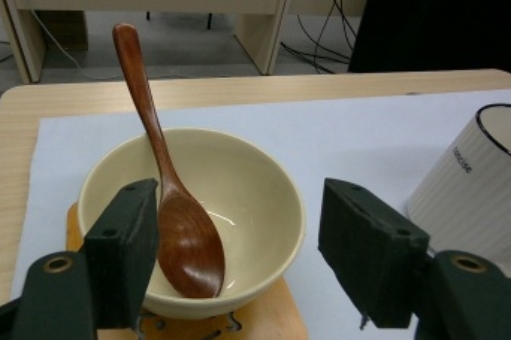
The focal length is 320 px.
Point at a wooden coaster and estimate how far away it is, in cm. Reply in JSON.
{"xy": [260, 331], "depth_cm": 19.3}
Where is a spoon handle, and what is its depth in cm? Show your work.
Pixel: (124, 32)
Edges: (121, 23), (172, 190)
Apparent size = sqrt((172 - 121)**2 + (190 - 23)**2) = 175 px
Real size ~ 11.2 cm
Depth = focal length * real size / apparent size = 320 * 11.2 / 175 = 20.5 cm
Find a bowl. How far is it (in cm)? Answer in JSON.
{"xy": [241, 185], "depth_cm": 22.3}
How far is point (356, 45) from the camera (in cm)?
151.0
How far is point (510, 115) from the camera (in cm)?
23.2
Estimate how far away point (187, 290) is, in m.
0.183
